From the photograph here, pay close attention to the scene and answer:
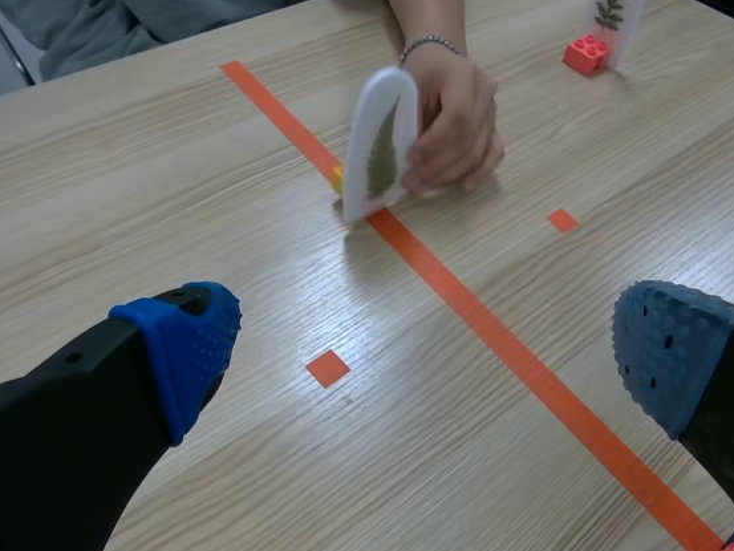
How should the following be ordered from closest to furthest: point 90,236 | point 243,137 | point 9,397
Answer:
1. point 9,397
2. point 90,236
3. point 243,137

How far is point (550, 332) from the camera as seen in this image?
33.3 cm

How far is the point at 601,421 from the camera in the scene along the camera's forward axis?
0.299 metres

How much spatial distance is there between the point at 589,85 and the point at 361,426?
38.9 cm

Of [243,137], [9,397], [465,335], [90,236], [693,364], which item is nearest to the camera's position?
[9,397]

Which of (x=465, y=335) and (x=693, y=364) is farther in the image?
(x=465, y=335)

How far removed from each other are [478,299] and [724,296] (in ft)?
0.571

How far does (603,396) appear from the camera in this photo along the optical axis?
0.308 metres

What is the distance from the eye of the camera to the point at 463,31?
460 mm

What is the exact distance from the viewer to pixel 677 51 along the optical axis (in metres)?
0.523

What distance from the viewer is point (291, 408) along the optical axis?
302mm

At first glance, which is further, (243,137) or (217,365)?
(243,137)

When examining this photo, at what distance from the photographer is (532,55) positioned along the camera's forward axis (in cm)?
51.0

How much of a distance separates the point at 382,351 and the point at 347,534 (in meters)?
0.106

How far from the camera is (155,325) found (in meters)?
0.087

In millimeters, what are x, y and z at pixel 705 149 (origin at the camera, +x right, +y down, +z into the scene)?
(292, -109, 438)

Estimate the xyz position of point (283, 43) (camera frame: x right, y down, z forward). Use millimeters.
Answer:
(-81, -225, 510)

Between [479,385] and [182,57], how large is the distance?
40.3cm

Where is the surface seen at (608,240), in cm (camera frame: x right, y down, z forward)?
(17.8, -2.5, 37.8)

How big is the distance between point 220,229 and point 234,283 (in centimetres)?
5.0

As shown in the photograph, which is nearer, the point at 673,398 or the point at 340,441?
the point at 673,398

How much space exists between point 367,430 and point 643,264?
230mm

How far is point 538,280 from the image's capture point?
356mm
